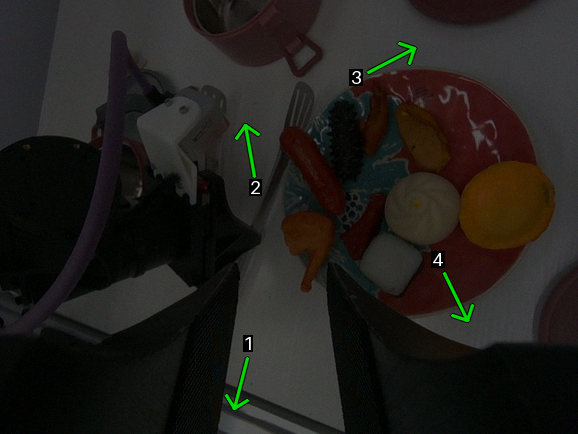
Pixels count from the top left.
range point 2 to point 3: 19.8 centimetres
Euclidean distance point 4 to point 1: 25.8 centimetres
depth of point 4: 28.7 centimetres
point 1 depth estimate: 38.4 centimetres
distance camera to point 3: 33.1 centimetres
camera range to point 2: 41.7 centimetres
